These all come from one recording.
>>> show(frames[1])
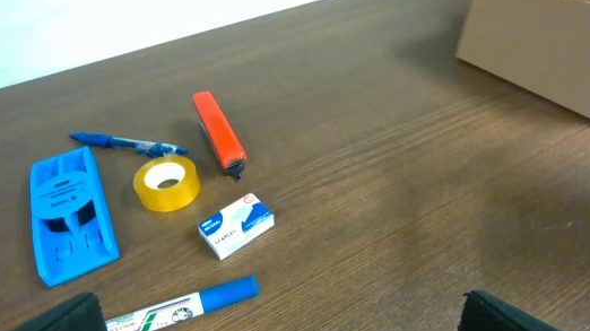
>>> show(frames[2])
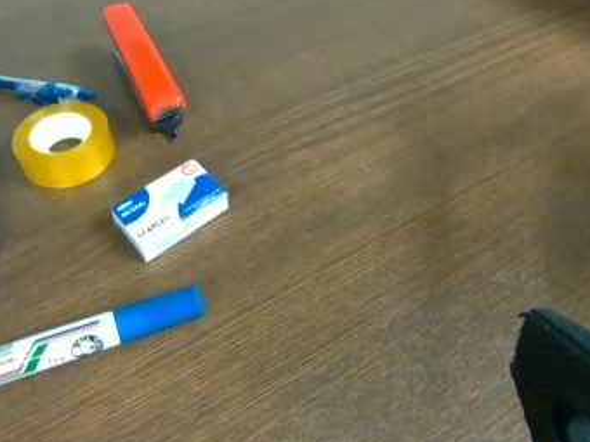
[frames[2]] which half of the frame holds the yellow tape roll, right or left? left
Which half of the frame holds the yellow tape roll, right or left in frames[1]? left
